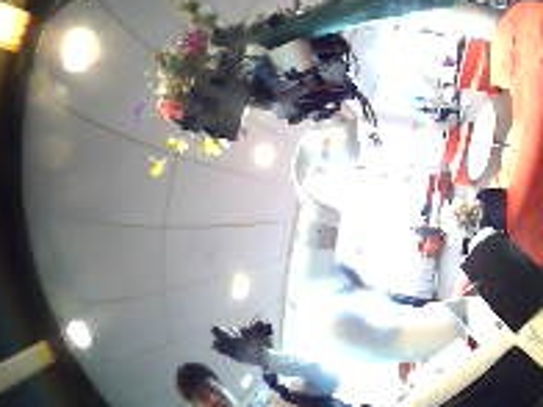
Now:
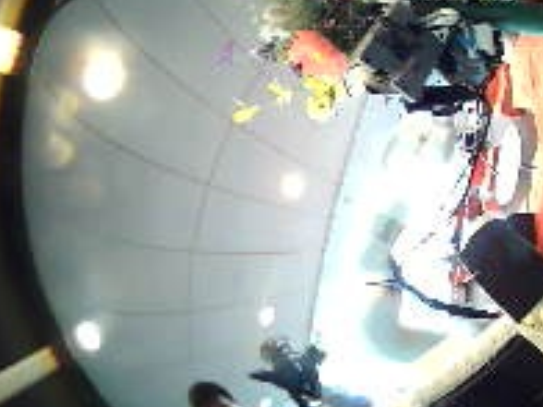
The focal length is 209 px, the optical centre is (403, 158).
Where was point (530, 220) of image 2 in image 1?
[501, 195]
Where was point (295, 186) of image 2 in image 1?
[266, 156]
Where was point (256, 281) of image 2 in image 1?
[229, 254]
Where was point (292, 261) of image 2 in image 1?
[265, 233]
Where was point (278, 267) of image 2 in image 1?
[251, 239]
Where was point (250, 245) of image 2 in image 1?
[222, 217]
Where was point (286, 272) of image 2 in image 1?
[259, 244]
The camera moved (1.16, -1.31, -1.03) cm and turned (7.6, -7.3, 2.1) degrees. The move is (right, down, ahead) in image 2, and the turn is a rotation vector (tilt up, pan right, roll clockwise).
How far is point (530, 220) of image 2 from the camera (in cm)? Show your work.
Match in image 1: (501, 195)
Lens distortion: too large to triangulate
Depth by eye ≈ 101.8 cm
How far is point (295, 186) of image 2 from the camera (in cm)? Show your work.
Match in image 1: (266, 156)
Lens distortion: too large to triangulate
Depth by eye ≈ 222.7 cm
